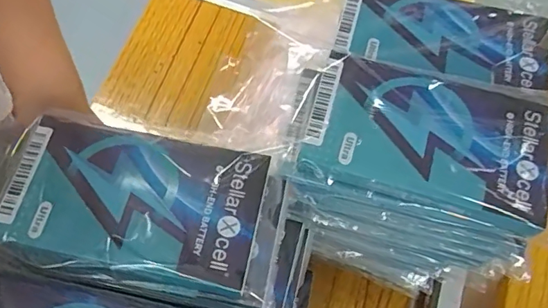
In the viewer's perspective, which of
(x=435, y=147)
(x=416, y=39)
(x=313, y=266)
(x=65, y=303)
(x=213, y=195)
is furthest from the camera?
(x=313, y=266)

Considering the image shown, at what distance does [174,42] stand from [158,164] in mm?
308

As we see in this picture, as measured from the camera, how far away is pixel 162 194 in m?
0.247

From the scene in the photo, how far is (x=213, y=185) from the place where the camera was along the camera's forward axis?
250 mm

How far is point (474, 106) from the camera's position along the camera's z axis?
28.5 cm

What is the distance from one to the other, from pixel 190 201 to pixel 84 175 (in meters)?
0.060

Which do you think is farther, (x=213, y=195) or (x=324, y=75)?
(x=324, y=75)

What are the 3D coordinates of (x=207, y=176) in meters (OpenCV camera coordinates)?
(-0.036, 0.012, 0.254)

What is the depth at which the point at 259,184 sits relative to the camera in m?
0.254

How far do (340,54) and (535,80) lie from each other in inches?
4.64

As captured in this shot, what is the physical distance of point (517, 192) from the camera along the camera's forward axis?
0.266m

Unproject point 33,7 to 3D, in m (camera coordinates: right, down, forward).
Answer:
(-0.153, -0.092, 0.302)

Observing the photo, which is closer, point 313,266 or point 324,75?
point 324,75

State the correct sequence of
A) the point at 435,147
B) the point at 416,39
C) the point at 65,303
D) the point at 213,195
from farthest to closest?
1. the point at 416,39
2. the point at 435,147
3. the point at 213,195
4. the point at 65,303

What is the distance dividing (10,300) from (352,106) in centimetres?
20.6

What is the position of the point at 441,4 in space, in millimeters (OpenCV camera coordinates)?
(109, -97, 338)

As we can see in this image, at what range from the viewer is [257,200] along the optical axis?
0.815 feet

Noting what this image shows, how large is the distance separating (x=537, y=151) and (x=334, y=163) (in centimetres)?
11.1

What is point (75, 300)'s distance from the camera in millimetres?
219

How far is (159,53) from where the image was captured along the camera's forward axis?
52.2cm

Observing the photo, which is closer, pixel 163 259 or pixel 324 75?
pixel 163 259

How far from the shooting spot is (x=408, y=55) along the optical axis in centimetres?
31.4

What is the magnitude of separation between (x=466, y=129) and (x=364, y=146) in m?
0.057
